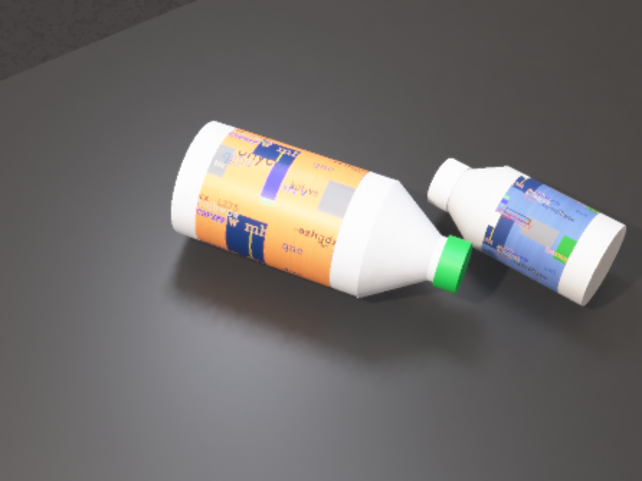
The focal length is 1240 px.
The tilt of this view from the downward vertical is 39 deg.
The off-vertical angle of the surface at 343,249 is 32 deg.
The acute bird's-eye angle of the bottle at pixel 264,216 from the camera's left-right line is 22 deg.
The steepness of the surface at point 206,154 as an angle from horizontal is 15 deg.
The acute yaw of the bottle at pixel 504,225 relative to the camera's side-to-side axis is 35 deg.
